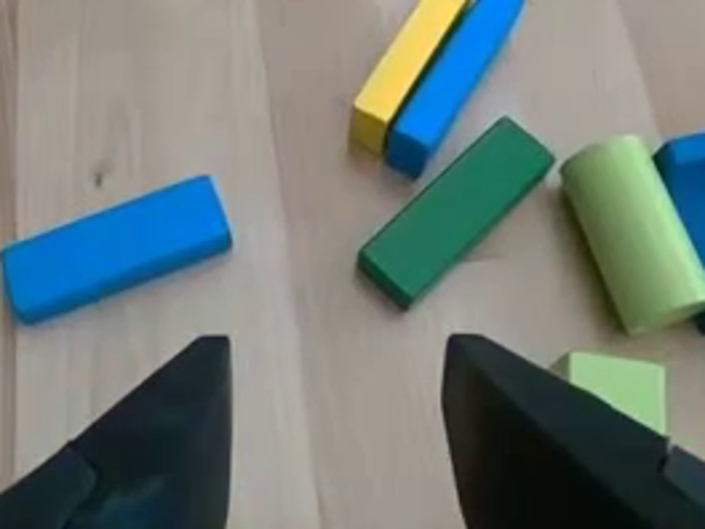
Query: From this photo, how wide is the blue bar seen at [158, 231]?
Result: 27 mm
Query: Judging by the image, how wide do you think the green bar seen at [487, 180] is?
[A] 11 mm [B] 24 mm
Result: [B]
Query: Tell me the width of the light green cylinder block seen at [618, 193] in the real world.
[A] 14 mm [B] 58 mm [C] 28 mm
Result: [C]
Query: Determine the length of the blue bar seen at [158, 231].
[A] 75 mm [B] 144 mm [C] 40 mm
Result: [A]
